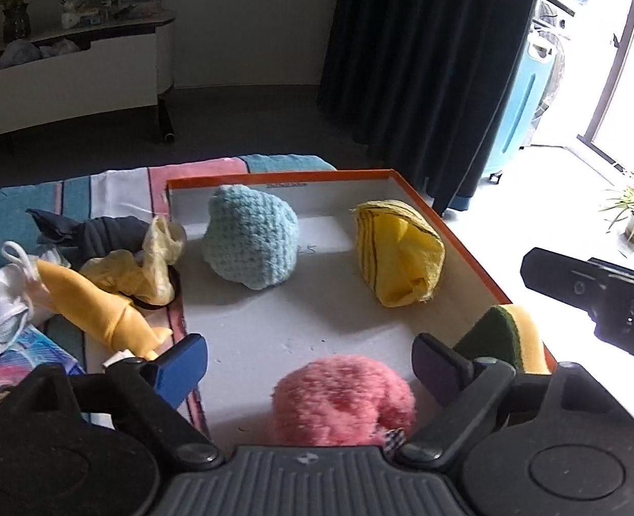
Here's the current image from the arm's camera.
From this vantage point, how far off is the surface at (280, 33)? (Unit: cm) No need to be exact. 140 centimeters
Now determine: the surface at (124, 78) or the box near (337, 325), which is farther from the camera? the surface at (124, 78)
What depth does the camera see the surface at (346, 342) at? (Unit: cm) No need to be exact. 27 centimeters
